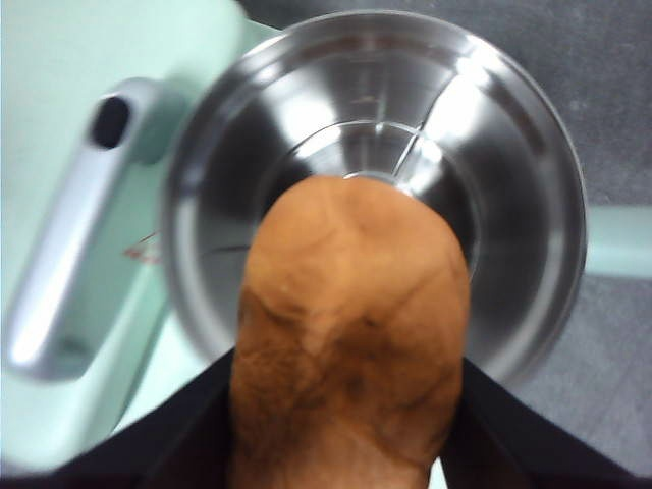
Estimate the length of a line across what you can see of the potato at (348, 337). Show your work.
Actual span ≈ 4.5 cm
Edge pixels: (238, 327), (463, 349)
Span in the image = sqrt((463 - 238)^2 + (349 - 327)^2) = 226 px
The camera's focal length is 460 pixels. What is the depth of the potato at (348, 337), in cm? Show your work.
Depth = focal length * actual span / span in the image = 460 * 4.5 / 226 = 9.2 cm
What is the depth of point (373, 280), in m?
0.09
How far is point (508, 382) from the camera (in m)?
0.16
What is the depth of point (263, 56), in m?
0.17
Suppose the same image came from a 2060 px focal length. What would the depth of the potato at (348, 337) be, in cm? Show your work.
Depth = focal length * actual span / span in the image = 2060 * 4.5 / 226 = 41.0 cm
